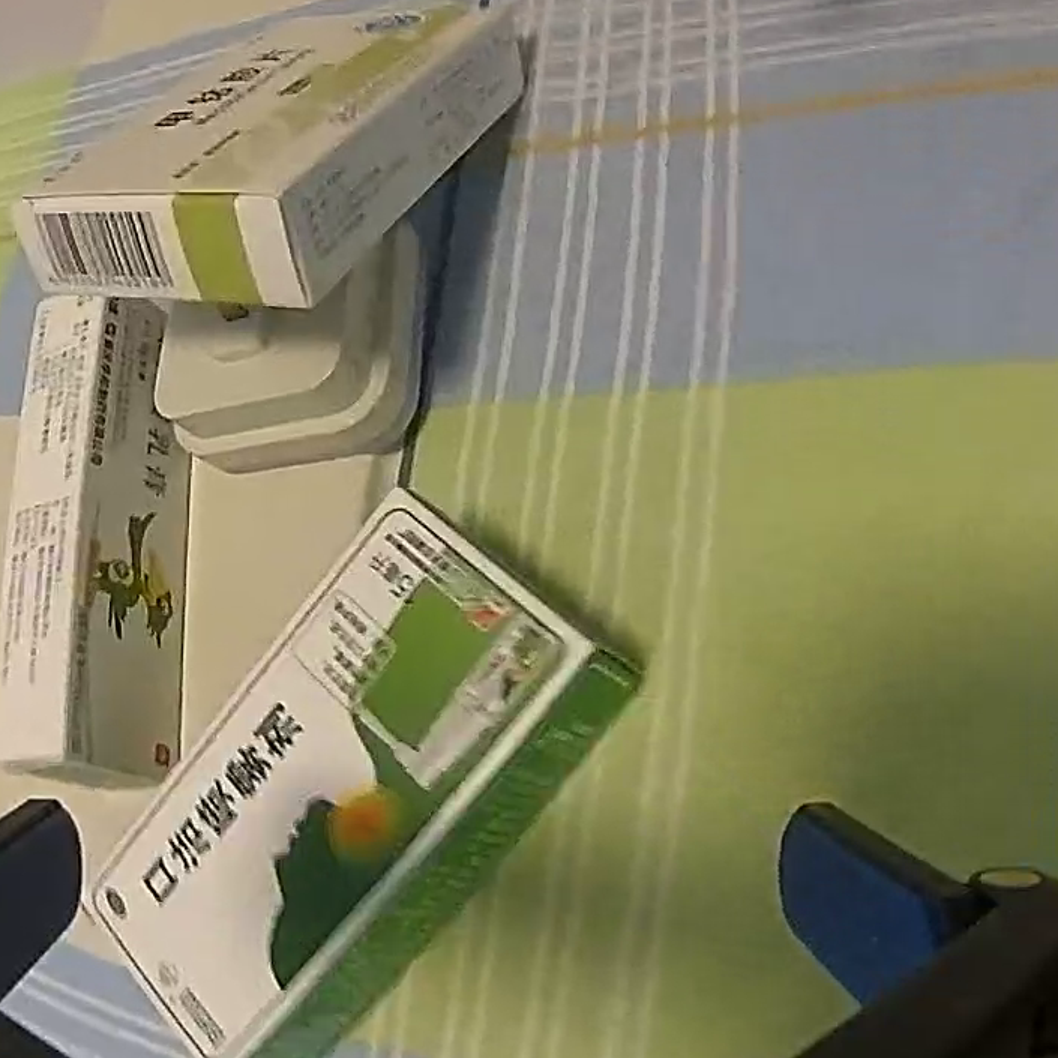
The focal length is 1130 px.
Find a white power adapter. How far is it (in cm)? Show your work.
Position in the image: (249, 383)
Edges: (168, 418), (420, 326)
Size in pixels = √((420 - 168)² + (418 - 326)²) = 268 px
Actual size ≈ 6.3 cm
Distance from the camera = focal length × actual size / size in pixels = 1130 × 6.3 / 268 = 26.6 cm
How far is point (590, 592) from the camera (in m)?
0.227
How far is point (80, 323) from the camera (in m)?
0.272
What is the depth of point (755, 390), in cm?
22.3
